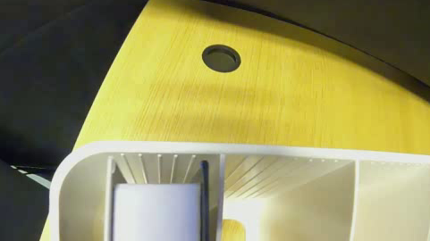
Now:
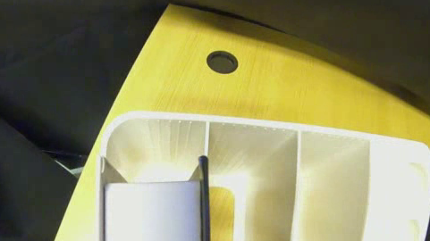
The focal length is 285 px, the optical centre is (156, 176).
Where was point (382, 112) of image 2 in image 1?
[400, 114]
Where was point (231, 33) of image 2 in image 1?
[230, 24]
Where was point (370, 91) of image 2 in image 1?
[387, 90]
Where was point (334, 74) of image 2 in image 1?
[348, 71]
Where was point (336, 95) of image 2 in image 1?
[352, 96]
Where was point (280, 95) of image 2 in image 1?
[290, 98]
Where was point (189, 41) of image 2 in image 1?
[179, 35]
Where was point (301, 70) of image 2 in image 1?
[312, 66]
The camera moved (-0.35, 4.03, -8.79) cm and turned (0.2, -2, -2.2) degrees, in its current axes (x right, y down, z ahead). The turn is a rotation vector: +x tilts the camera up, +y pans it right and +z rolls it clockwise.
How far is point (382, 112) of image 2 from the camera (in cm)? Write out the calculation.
Match in image 1: (400, 114)
Lens distortion: too large to triangulate
Estimated depth ≈ 44.0 cm
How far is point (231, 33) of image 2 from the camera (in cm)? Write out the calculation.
Match in image 1: (230, 24)
Lens distortion: too large to triangulate
Estimated depth ≈ 47.4 cm
